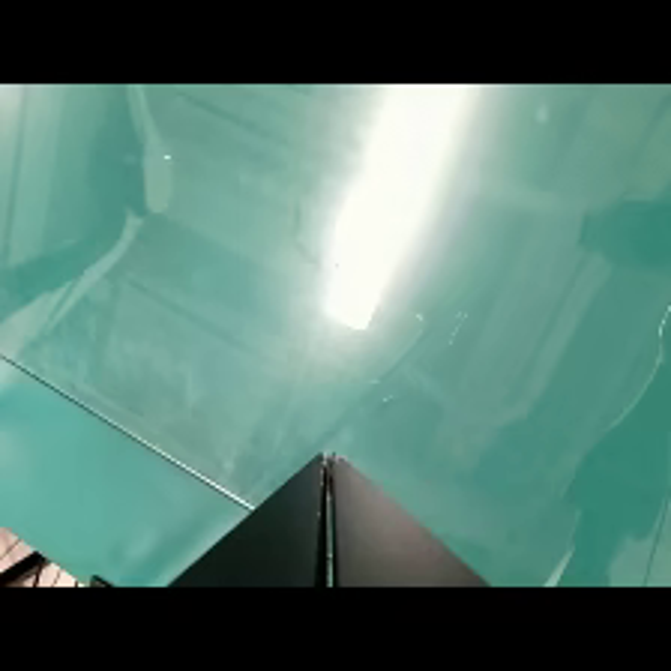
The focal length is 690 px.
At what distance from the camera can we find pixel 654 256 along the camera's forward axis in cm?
37.1

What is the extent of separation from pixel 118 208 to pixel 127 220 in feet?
0.038

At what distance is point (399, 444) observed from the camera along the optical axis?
471 millimetres

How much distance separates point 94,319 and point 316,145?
23.7 cm

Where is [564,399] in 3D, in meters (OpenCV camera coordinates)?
(0.165, 0.016, 0.414)

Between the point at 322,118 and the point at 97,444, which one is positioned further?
the point at 97,444

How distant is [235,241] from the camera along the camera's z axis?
48.0 cm

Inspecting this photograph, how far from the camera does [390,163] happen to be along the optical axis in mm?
418

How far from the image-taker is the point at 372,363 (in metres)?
0.462

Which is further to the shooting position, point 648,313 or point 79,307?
point 79,307

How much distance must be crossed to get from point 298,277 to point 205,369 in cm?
11.0

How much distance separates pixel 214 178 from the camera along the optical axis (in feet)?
1.553

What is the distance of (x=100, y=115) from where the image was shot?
49.8 centimetres

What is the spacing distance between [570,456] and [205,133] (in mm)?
318

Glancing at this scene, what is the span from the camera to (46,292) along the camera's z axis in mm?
575

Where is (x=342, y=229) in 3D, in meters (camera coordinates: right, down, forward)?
(0.033, -0.093, 0.443)

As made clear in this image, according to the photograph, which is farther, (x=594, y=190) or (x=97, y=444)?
(x=97, y=444)

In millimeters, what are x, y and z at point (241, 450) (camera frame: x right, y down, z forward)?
(-39, 60, 531)

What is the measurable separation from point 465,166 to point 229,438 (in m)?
0.264

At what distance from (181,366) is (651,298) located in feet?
1.064

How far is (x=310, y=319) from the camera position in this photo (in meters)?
0.473
